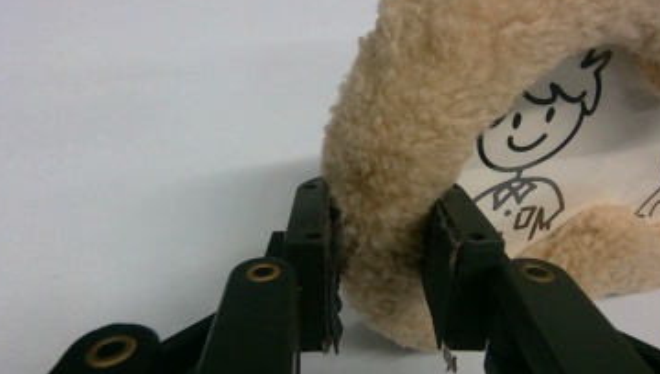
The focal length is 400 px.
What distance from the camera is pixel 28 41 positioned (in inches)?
9.14

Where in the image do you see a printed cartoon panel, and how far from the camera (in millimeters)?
(523, 173), 123 millimeters

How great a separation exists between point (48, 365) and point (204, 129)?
11.8cm

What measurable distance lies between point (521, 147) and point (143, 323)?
0.446 feet

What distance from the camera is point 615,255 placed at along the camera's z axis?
0.487 feet

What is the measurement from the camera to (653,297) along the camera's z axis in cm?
16.8

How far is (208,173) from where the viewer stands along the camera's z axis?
185 mm

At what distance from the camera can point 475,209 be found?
0.086 m

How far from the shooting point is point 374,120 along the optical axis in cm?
8.7

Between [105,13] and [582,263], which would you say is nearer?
[582,263]

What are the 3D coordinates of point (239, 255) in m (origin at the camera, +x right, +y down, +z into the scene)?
(-0.036, 0.027, 0.159)

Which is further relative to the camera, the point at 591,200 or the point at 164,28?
the point at 164,28

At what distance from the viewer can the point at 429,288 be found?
0.091 meters

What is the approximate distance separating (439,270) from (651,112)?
96 mm

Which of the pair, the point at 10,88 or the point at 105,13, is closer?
the point at 10,88

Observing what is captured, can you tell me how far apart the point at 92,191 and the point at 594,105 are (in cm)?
18.7

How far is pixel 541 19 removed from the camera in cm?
7.7

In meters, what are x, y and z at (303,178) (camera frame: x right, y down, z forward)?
(-0.013, -0.004, 0.190)
